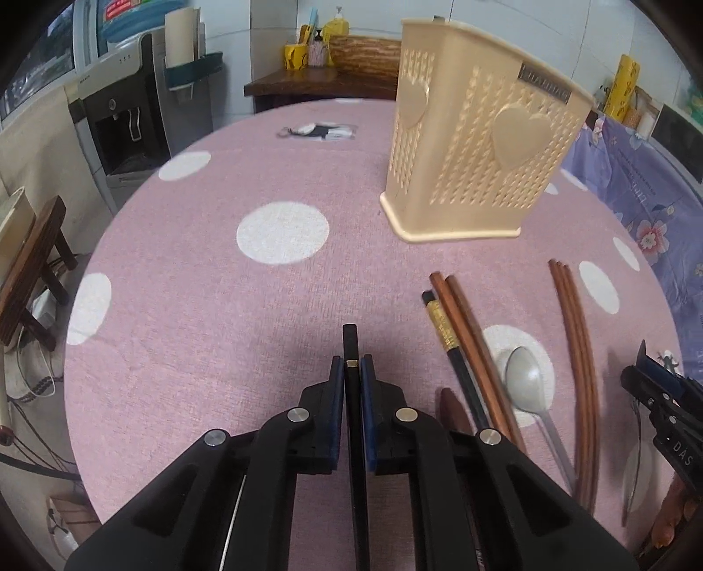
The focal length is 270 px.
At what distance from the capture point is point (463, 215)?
0.187 m

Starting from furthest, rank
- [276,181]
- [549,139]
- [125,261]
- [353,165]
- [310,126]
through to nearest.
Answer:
1. [310,126]
2. [353,165]
3. [276,181]
4. [125,261]
5. [549,139]

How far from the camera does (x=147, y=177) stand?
56.2 centimetres

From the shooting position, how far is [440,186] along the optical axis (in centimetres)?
15.9

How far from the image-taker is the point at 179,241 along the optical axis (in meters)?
0.182

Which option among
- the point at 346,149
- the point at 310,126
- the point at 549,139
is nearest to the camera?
the point at 549,139

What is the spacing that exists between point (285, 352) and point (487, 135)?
0.173m

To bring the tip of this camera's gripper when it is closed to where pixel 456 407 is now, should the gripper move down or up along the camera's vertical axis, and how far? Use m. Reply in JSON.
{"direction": "down", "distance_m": 0.022}

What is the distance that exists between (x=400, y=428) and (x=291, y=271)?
128 millimetres

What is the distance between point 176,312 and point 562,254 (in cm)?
34.3

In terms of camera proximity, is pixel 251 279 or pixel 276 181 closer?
pixel 251 279

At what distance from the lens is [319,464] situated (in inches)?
2.37

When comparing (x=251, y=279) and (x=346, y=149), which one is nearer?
(x=251, y=279)

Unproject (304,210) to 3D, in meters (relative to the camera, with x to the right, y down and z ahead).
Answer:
(-0.039, -0.068, 0.209)

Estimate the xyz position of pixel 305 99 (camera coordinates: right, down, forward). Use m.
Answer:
(-0.134, -0.557, 0.615)

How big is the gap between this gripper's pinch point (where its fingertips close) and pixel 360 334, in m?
0.025

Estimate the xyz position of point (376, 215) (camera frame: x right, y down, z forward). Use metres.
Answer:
(0.020, -0.064, 0.212)

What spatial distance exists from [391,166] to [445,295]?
0.352 ft

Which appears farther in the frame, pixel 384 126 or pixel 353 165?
pixel 384 126

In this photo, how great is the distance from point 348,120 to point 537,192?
295 mm

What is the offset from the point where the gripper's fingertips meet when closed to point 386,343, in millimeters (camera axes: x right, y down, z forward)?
(20, -7, 18)

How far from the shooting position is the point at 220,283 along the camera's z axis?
0.163 metres

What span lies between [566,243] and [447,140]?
214mm

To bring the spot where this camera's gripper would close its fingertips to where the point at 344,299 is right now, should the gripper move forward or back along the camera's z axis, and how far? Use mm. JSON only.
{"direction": "forward", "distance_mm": 33}

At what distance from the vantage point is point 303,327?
5.93 inches

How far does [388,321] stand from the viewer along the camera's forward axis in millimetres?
157

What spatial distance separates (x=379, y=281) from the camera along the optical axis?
17.4cm
